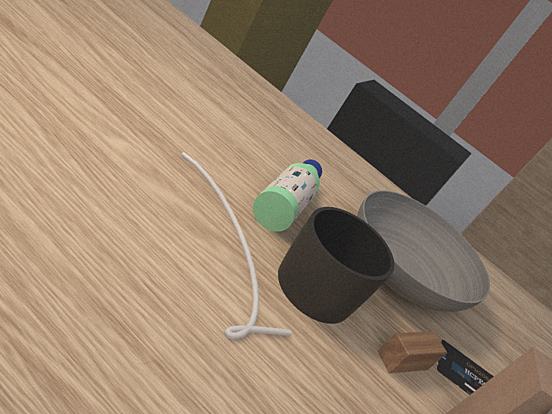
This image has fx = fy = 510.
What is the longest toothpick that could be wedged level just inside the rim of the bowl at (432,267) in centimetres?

~17.6 cm.

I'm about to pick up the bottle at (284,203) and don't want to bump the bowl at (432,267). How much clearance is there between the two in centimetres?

~5.6 cm.

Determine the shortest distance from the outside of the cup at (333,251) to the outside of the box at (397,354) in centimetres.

~4.1 cm.

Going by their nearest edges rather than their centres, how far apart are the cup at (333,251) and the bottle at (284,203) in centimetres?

~2.3 cm.

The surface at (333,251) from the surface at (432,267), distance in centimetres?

~18.2 cm.

